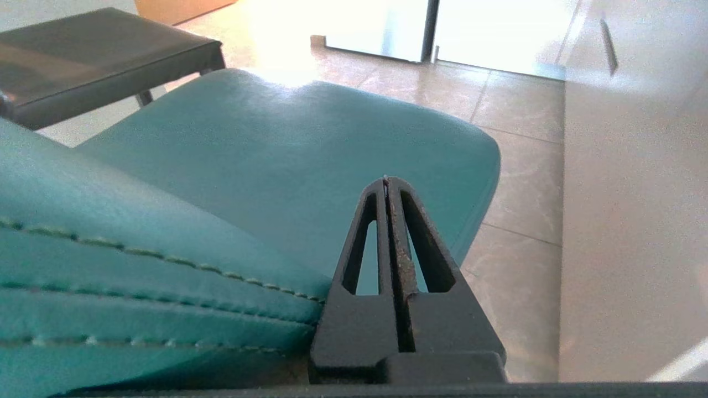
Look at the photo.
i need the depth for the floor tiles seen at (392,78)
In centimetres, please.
197.6 cm.
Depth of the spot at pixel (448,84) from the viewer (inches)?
Roughly 75.1 in from the viewpoint.
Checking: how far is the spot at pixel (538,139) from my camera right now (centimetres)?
148.2 cm, roughly.
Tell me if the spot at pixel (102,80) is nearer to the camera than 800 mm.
yep
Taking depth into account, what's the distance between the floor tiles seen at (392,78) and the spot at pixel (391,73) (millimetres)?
My estimate is 75 mm.
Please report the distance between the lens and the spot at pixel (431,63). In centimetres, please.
About 209.7 cm.
